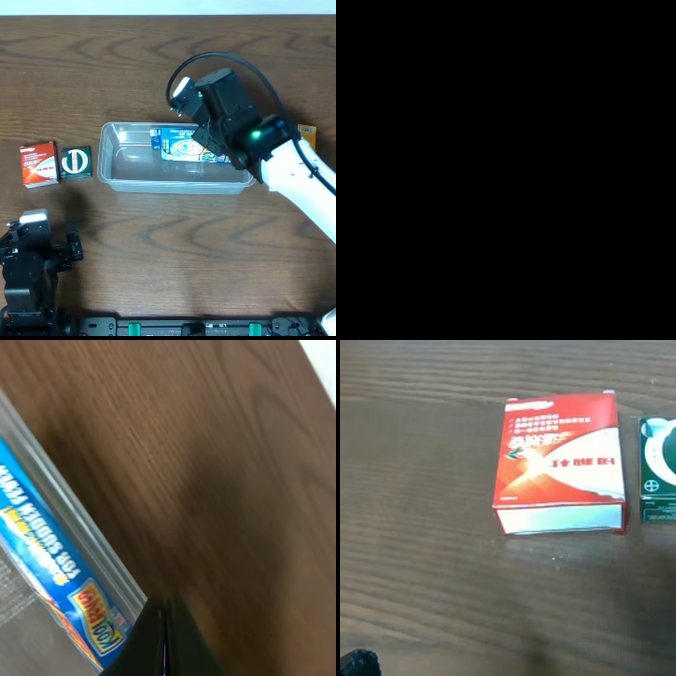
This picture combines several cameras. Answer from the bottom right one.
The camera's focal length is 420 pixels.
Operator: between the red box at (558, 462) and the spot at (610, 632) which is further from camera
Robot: red box at (558, 462)
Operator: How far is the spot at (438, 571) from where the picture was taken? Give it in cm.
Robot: 24.7
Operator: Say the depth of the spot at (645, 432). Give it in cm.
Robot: 24.2
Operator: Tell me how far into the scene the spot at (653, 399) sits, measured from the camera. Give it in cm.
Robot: 29.5
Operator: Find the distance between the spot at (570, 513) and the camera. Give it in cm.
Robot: 22.7
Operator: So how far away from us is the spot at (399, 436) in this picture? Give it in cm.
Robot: 32.7
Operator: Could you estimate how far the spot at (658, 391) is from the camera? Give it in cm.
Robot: 29.8
